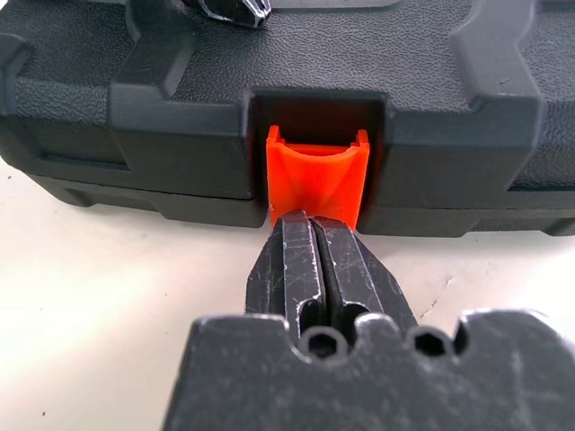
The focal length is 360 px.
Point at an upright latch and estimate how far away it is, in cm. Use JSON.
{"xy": [318, 174], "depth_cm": 9.5}
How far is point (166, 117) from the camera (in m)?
0.093
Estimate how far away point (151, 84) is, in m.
0.094
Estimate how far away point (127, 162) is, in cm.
10.5
